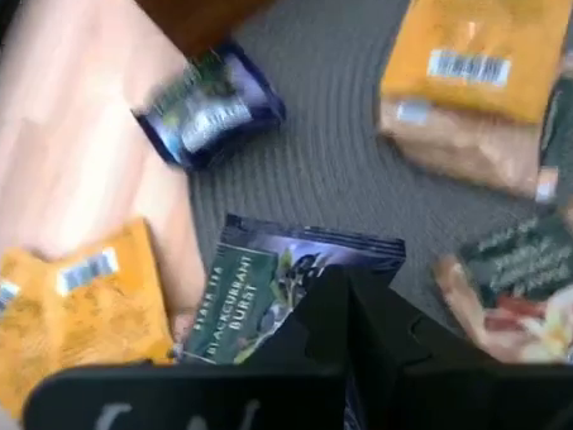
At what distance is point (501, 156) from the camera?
0.15 metres

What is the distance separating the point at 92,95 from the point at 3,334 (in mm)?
134

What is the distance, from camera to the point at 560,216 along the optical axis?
0.480ft

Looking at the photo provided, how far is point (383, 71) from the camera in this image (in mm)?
187

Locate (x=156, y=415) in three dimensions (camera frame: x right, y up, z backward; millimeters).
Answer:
(-12, -18, -37)

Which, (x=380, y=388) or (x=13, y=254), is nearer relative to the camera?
(x=380, y=388)

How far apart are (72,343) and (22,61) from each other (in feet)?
0.61

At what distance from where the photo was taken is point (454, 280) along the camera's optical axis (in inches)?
5.82

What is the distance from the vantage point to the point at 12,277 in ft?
0.71

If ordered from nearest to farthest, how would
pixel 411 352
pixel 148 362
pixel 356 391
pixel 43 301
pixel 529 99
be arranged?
pixel 411 352 < pixel 356 391 < pixel 529 99 < pixel 148 362 < pixel 43 301

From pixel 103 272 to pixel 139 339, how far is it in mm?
38

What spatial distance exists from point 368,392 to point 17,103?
0.27 m

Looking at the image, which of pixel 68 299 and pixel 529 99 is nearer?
pixel 529 99

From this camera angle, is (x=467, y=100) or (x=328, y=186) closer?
(x=467, y=100)

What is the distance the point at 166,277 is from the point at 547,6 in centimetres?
20.6

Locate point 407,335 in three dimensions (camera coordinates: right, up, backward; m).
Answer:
(0.020, -0.020, -0.066)

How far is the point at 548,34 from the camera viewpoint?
161 millimetres

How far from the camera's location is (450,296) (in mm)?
148

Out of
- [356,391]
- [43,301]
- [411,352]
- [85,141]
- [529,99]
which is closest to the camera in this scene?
[411,352]

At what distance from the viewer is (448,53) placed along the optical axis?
6.55 inches

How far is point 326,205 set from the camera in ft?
0.59

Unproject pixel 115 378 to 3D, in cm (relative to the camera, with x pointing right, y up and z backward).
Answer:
(-1.5, -1.4, -3.6)

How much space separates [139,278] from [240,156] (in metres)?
0.07
